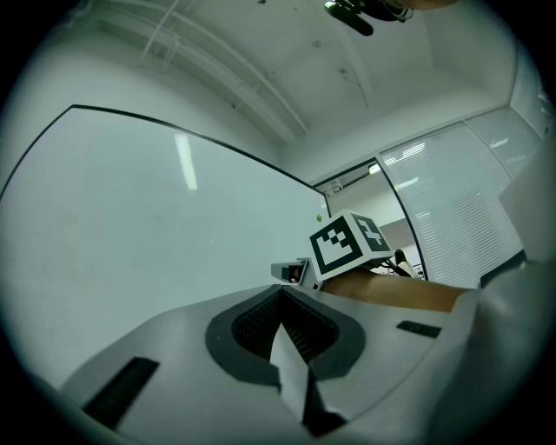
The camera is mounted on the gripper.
| farther of pixel x=254, y=143 and pixel x=209, y=137 | Pixel x=254, y=143 |
| farther of pixel x=180, y=201 and pixel x=384, y=162 | Pixel x=384, y=162 |
| farther of pixel x=249, y=146 and pixel x=296, y=136 | Pixel x=296, y=136 |
